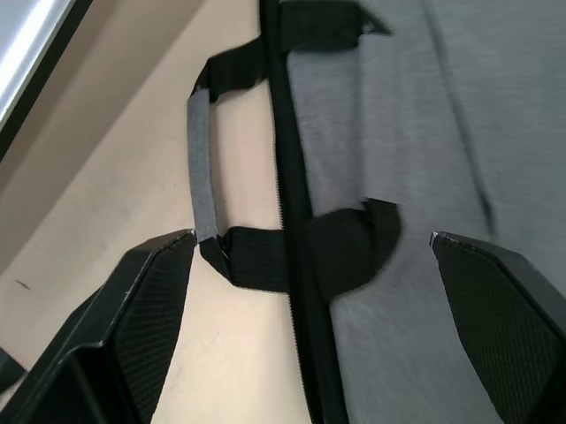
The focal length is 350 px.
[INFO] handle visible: Y
